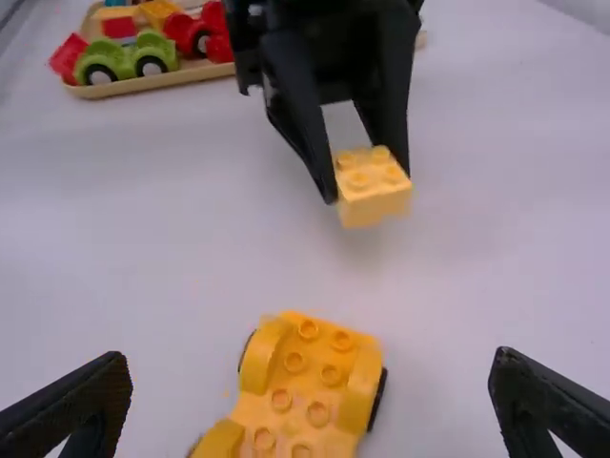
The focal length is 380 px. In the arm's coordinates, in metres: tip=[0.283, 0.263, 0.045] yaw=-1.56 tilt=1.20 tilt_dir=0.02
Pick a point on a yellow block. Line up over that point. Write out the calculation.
Yellow block: pixel (374, 185)
Where the gripper would land: (314, 437)
Offset right in the image ≈ 0.029 m
Offset up in the image ≈ 0.093 m
Image right, in the arm's axes = (cos(yaw), sin(yaw)) = (cos(-1.56), sin(-1.56)) = (0.011, -1.000)
Image up, in the arm's axes = (-sin(yaw), cos(yaw)) = (1.000, 0.011)
Move = offset right × image right + offset up × image up = 0.029 × (0.011, -1.000) + 0.093 × (1.000, 0.011) = (0.093, -0.028) m
New position = tip + move = (0.283, 0.263) + (0.093, -0.028) = (0.376, 0.235) m
Length of the move = √(0.093² + (-0.028)²) = 0.097 m
Lined up before the move (within 0.02 m)? 0.097 ≥ 0.02, so no
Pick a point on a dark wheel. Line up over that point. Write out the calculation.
Dark wheel: pixel (98, 73)
Where the gripper would land: (314, 437)
Offset right in the image ≈ -0.204 m
Offset up in the image ≈ 0.313 m
Image right, in the arm's axes = (cos(yaw), sin(yaw)) = (cos(-1.56), sin(-1.56)) = (0.011, -1.000)
Image up, in the arm's axes = (-sin(yaw), cos(yaw)) = (1.000, 0.011)
Move = offset right × image right + offset up × image up = -0.204 × (0.011, -1.000) + 0.313 × (1.000, 0.011) = (0.311, 0.207) m
New position = tip + move = (0.283, 0.263) + (0.311, 0.207) = (0.594, 0.470) m
Length of the move = √(0.311² + 0.207²) = 0.374 m
Lined up before the move (within 0.02 m)? 0.374 ≥ 0.02, so no
